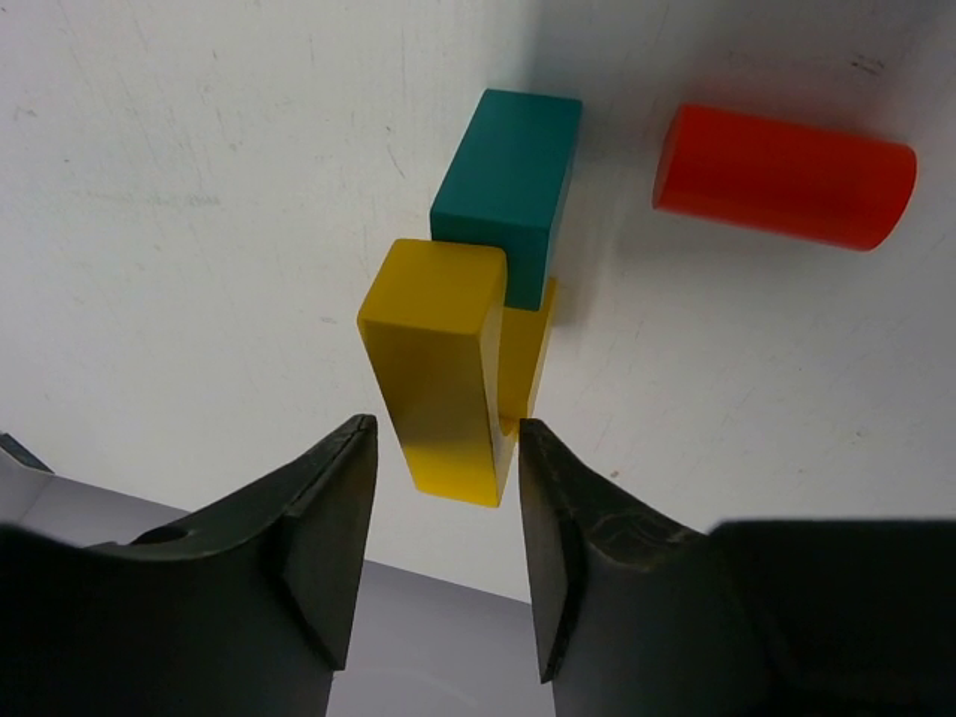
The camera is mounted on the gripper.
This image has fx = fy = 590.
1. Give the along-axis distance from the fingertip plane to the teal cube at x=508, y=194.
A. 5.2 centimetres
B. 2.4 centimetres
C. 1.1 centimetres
B.
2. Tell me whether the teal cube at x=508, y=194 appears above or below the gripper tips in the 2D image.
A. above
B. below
A.
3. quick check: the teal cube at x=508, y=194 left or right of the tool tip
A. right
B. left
A.
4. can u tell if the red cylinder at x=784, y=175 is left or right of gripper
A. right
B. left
A.
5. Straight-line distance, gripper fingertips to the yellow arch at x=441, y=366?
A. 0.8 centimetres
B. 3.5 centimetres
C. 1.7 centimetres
B.
